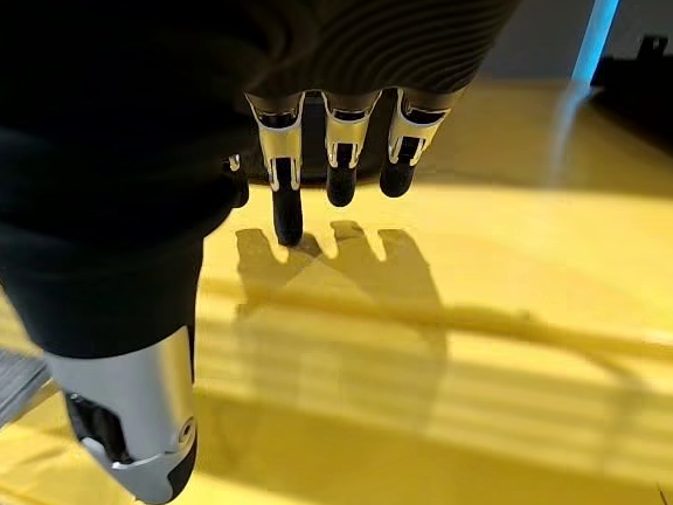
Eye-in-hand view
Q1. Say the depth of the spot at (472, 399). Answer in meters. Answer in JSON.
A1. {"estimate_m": 0.121}

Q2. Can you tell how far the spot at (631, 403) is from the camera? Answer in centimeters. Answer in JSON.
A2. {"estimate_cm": 11.0}

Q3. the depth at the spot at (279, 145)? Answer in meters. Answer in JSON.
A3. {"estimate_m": 0.140}

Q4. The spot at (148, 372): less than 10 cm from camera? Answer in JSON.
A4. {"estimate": true}

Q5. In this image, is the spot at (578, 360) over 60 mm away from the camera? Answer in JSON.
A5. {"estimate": true}

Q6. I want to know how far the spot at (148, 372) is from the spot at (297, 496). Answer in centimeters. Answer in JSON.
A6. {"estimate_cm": 35.1}

